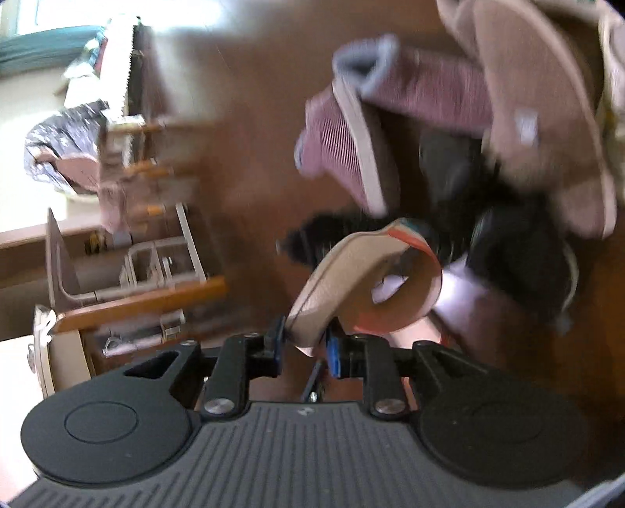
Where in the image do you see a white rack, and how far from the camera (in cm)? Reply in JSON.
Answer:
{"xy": [156, 273], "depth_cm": 100.9}

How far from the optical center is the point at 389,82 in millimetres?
300

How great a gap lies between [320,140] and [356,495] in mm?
454

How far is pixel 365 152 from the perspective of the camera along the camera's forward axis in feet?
1.275

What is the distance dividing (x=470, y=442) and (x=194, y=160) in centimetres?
123.7

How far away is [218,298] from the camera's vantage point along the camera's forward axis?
102.9 cm

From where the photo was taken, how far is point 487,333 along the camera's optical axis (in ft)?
1.241

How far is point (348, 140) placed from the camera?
40.6cm

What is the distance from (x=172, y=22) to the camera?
1262mm

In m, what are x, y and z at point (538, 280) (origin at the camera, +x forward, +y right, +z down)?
(0.241, 0.246, 0.027)

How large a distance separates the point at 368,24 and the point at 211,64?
0.729 meters

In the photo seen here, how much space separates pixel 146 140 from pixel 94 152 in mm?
715

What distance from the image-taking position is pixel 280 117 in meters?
0.645

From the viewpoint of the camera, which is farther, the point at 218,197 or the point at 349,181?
the point at 218,197

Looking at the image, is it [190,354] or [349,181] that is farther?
[349,181]

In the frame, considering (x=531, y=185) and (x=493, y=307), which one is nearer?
(x=531, y=185)

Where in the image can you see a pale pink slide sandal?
(351, 273)

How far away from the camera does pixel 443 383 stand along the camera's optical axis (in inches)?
2.48

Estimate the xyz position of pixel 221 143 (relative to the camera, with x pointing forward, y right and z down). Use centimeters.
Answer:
(89.0, -29.3, -37.2)
